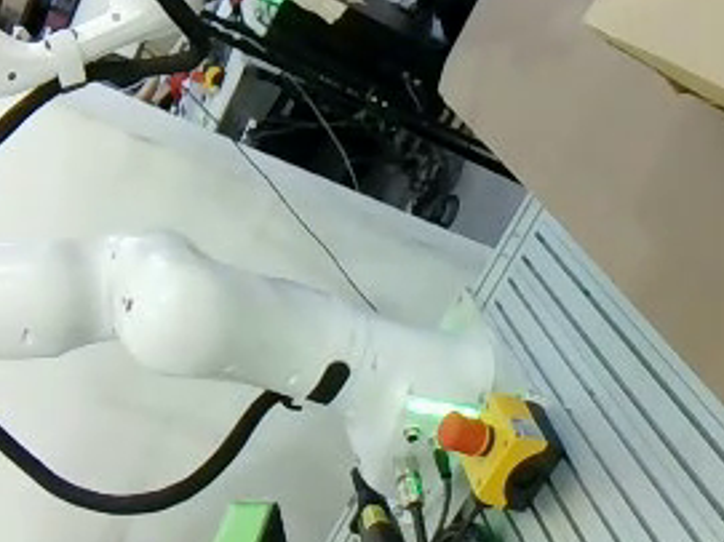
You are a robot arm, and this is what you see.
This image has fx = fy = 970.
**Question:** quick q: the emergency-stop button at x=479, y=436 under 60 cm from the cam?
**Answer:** no

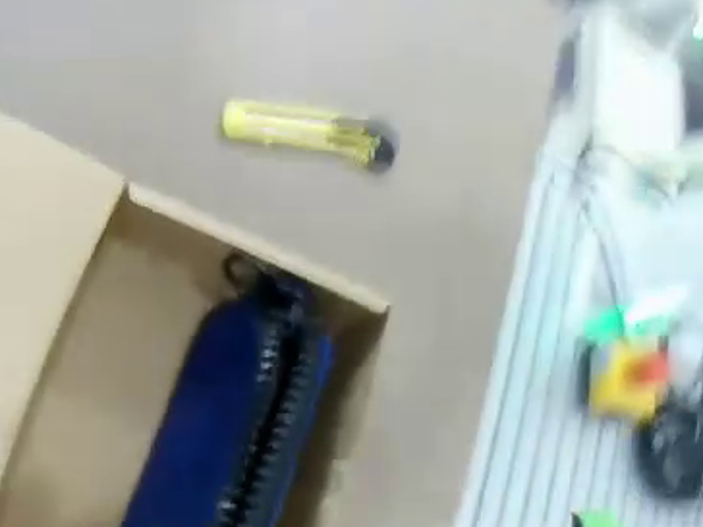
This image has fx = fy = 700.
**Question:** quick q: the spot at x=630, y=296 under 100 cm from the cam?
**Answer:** yes

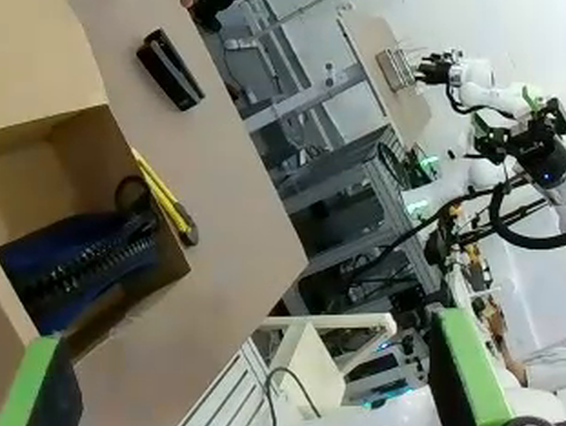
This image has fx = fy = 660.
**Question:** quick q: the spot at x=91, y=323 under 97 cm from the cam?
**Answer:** yes

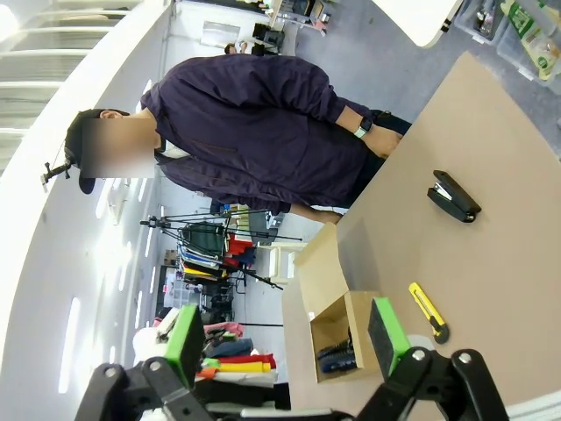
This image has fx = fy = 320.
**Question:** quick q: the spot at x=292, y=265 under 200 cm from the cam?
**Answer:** no

